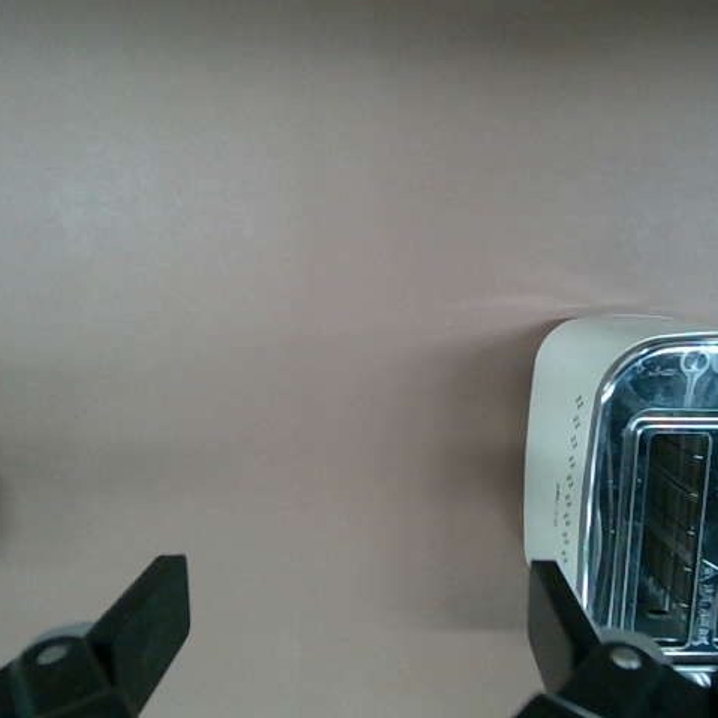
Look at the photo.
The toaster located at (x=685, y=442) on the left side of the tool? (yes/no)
No.
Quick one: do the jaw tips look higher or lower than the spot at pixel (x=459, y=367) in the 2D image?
Lower.
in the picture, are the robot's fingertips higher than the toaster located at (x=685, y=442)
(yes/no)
No.
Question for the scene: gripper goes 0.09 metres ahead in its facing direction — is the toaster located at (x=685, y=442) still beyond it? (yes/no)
Yes.
